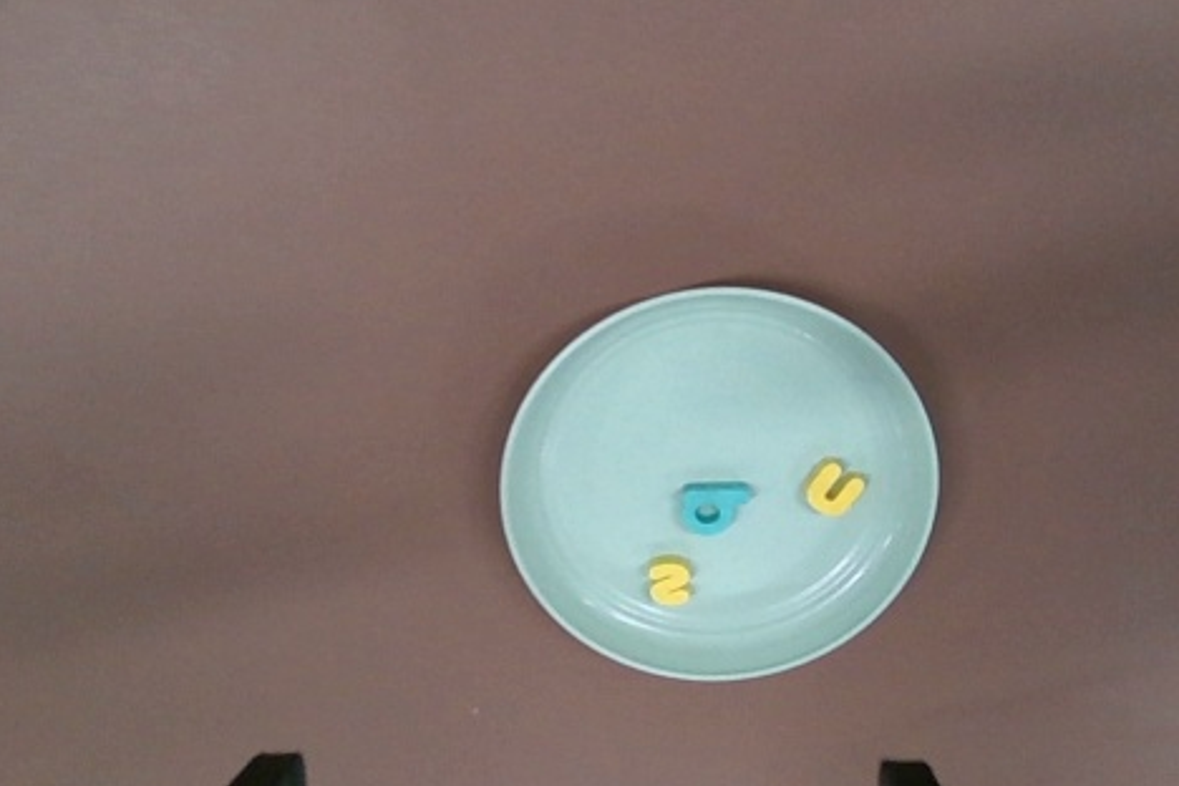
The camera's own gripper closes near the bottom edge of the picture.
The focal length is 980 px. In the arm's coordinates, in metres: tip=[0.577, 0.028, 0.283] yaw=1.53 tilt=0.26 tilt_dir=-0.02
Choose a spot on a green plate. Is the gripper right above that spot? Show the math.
Green plate: at (610, 452)
Going straight down, the gripper lands at: (629, 331)
Gap right in the picture ≈ -0.011 m
Gap up in the picture ≈ -0.060 m
Picture right, in the arm's axes = (cos(yaw), sin(yaw)) = (cos(1.53), sin(1.53)) = (0.041, 0.999)
Picture up, in the arm's axes = (-sin(yaw), cos(yaw)) = (-0.999, 0.041)
Move = gap right · picture right + gap up · picture up = -0.011 · (0.041, 0.999) + (-0.060) · (-0.999, 0.041) = (0.059, -0.013) m
New position = tip + move = (0.577, 0.028) + (0.059, -0.013) = (0.636, 0.015) m
Length of the move = √(0.059² + (-0.013)²) = 0.060 m
Lined up (within 0.02 m)? 0.060 ≥ 0.02, so no
